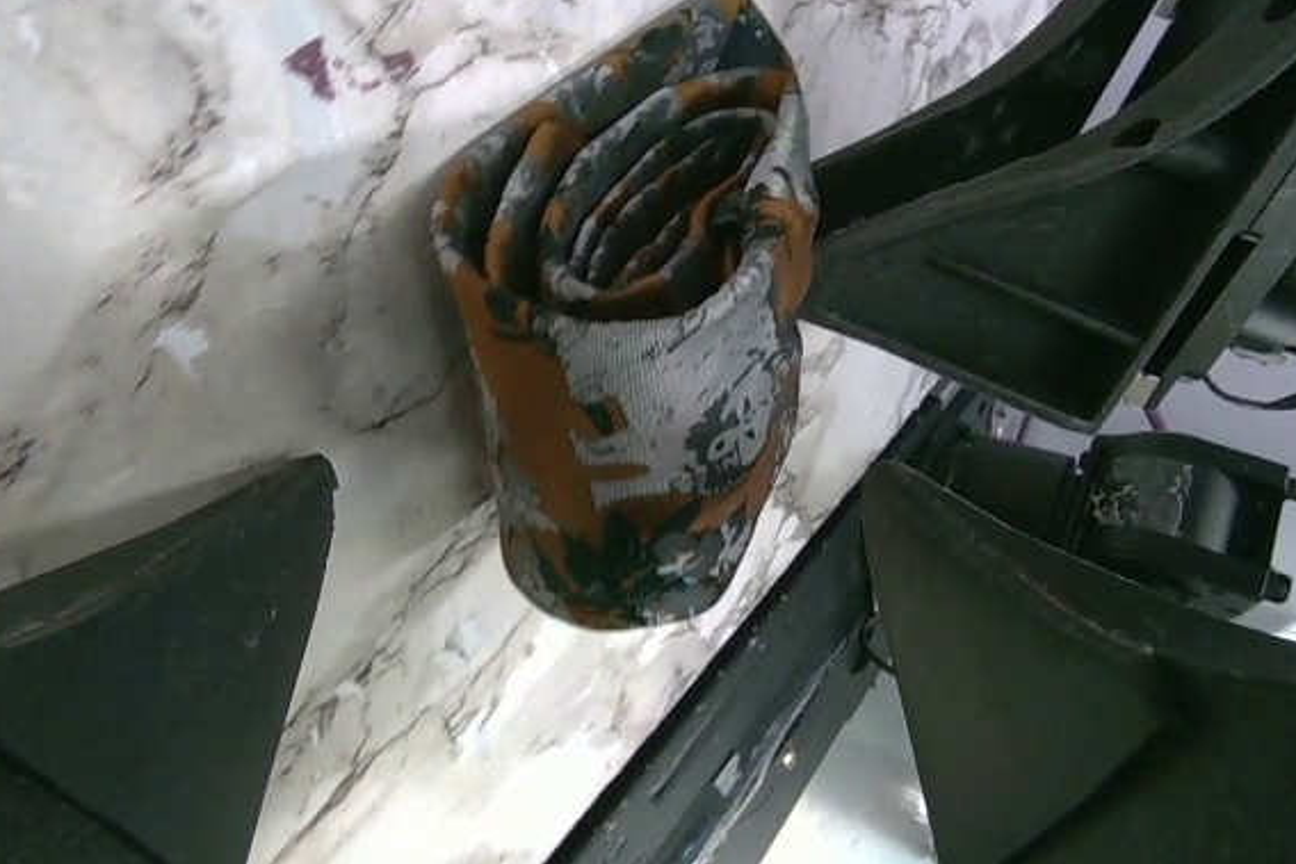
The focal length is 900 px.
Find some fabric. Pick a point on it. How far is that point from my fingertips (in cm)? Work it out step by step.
Where the fingertips would meet: at (594, 480), depth ≈ 14.9 cm
Fabric: at (624, 229), depth ≈ 17.6 cm
Forward = object depth - fingertip depth = 17.6 - 14.9 = 2.7 cm
Right of the fingertips ≈ 0.5 cm
Down from the fingertips ≈ -4.6 cm
Straight-line distance = √(forward² + right² + down²) = √(2.7² + 0.5² + (-4.6)²) = 5.4 cm
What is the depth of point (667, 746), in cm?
29.1
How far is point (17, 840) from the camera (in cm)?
7.4
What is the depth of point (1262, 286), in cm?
19.0
